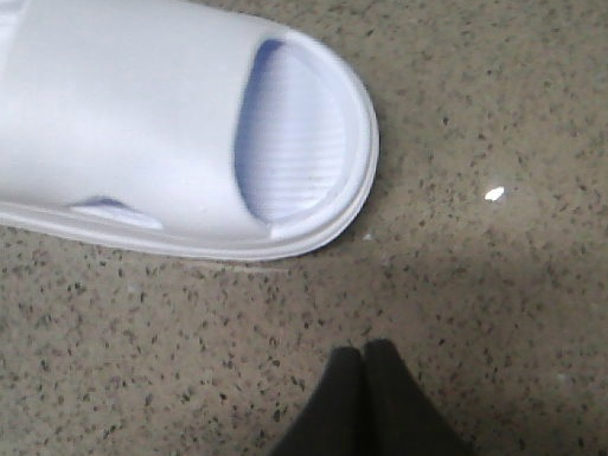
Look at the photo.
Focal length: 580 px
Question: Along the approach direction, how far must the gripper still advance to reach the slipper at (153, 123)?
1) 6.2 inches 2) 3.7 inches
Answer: 2

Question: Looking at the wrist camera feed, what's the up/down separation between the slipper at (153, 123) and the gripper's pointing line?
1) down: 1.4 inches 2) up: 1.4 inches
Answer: 2

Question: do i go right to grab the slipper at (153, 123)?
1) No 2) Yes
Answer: 1

